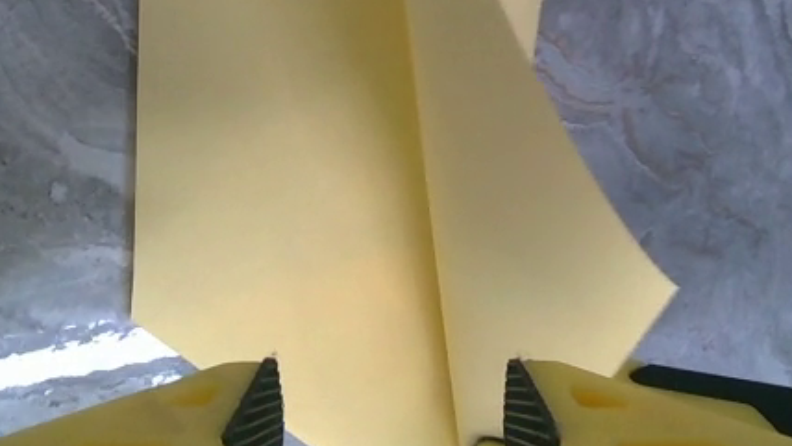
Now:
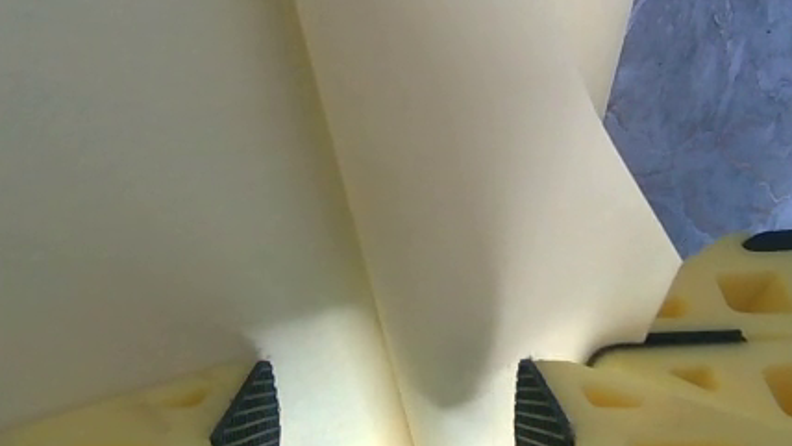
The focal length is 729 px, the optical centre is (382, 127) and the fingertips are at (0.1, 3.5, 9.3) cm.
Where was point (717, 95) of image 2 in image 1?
[644, 49]
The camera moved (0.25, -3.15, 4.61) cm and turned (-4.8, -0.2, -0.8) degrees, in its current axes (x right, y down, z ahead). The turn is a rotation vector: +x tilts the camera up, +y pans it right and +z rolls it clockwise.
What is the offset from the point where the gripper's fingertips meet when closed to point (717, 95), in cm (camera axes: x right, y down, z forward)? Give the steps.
Same point in image 1: (644, 49)
Lens distortion: small
Without the rotation = (644, 49) rotated by (4.8, 0.2, 0.8) degrees = (652, -10)
Shift in y = -10 − 95 = -105 px
Pixels from centre = -10 − 127 = -137 px
Depth = (focal length × move down − pixels from centre × move ahead) ÷ shift = (729 × (-3.15) − (-137) × 4.61) ÷ (-105) = (-2296.35 − (-631.57)) ÷ (-105) = -1664.78 ÷ (-105) = 15.9 cm
Right of the camera = (x − centre x) × depth ÷ focal length = (717 − 382) × 15.9 ÷ 729 = 7.3 cm
Down from the camera = (y − centre y) × depth ÷ focal length = (95 − 127) × 15.9 ÷ 729 = -0.7 cm
From the fingertips = (right, down, depth) − fingertips = (7.3, -0.7, 15.9) − (0.1, 3.5, 9.3) = (7.2, -4.2, 6.6) cm
Between the fingers? no
